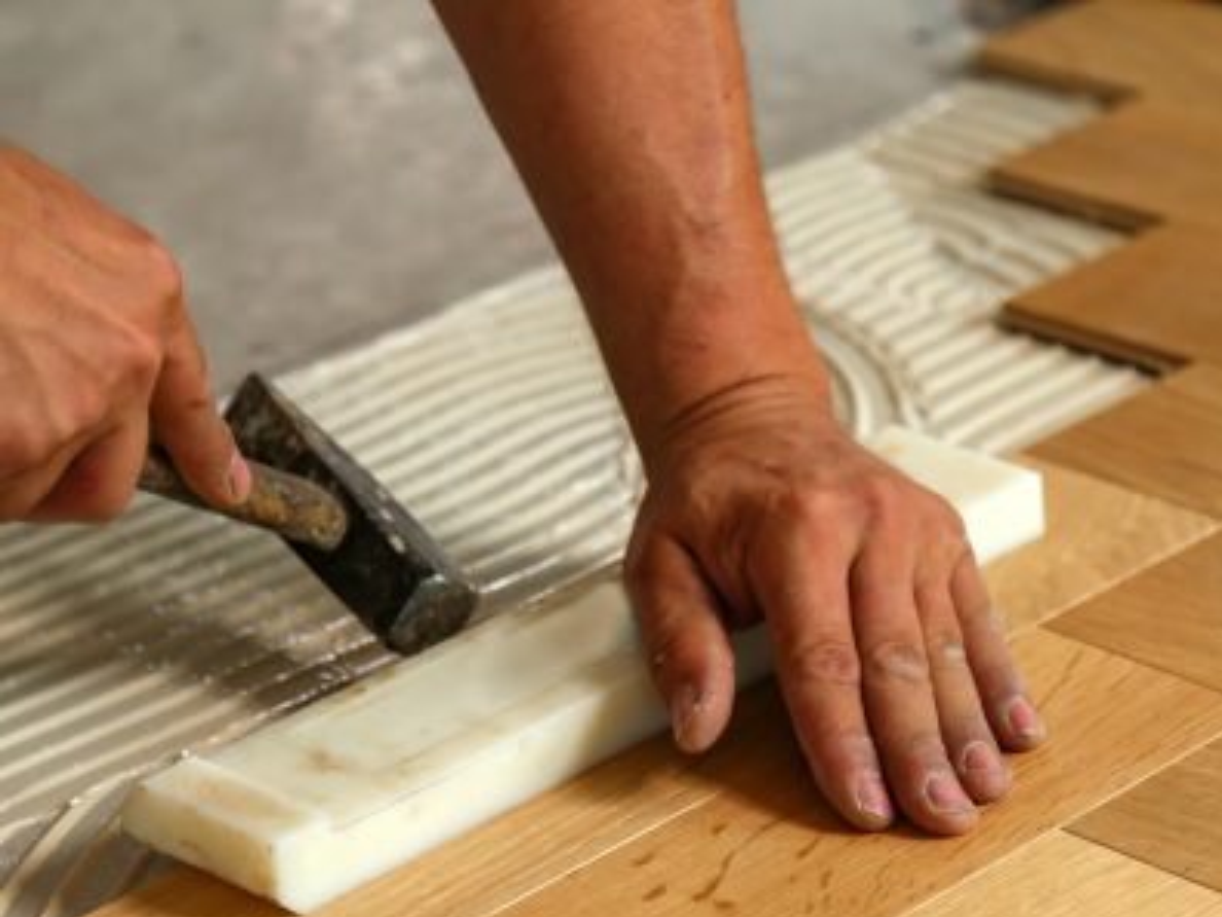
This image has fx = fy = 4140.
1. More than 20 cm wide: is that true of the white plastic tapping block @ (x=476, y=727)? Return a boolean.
false
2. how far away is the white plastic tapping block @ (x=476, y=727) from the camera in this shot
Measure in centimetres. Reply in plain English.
Around 164 cm.
